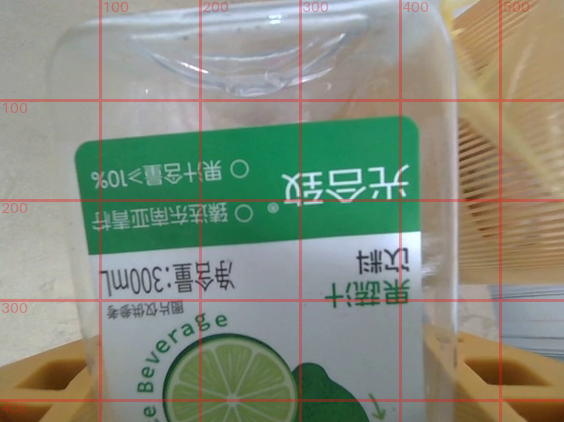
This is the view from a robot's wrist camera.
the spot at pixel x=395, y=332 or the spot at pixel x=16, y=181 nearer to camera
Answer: The spot at pixel x=395, y=332
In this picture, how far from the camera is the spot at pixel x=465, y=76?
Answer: 22.6 cm
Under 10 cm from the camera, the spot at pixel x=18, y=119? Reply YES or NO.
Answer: NO
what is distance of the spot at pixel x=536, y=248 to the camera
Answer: 23.0 cm
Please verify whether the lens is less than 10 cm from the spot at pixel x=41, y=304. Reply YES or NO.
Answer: NO
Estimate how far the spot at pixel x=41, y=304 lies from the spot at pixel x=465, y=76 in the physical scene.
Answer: 32.7 cm
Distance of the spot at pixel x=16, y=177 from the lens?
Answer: 25.5 cm
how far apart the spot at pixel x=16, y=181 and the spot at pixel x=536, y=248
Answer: 36.5 cm
